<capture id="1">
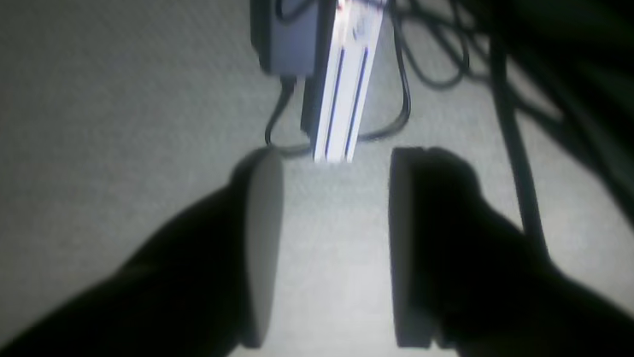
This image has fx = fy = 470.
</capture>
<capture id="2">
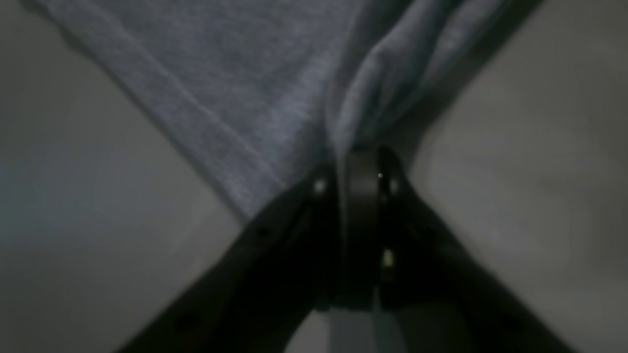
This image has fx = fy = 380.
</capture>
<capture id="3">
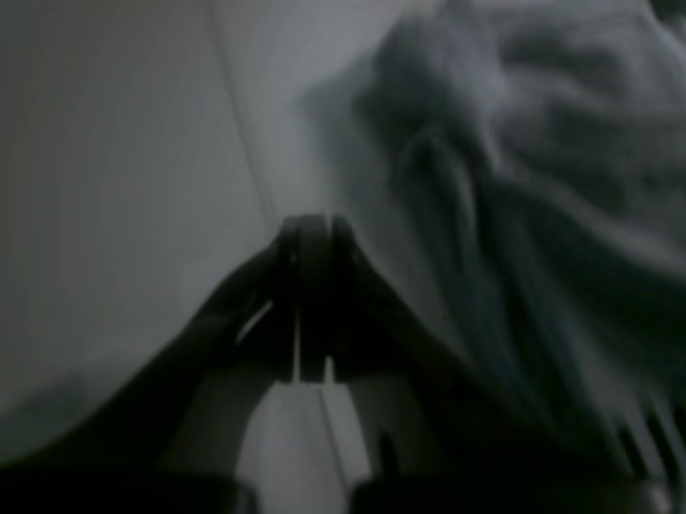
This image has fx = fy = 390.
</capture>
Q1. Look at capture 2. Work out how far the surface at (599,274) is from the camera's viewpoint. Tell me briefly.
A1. Approximately 101 millimeters.

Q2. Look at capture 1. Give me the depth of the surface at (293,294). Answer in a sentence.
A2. The surface at (293,294) sits about 956 millimeters away.

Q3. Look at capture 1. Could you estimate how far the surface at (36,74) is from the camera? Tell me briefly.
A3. Maybe 603 millimeters.

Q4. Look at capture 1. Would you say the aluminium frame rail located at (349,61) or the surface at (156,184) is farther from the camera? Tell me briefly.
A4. Looks like the surface at (156,184).

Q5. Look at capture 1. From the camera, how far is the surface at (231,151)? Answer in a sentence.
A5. It's roughly 704 millimeters from the lens.

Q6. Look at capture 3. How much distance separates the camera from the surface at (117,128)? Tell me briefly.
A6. Maybe 168 millimeters.

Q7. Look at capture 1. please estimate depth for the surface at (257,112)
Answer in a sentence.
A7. The camera is 663 millimeters from the surface at (257,112).

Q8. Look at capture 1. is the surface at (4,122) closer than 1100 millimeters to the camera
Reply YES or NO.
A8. YES.

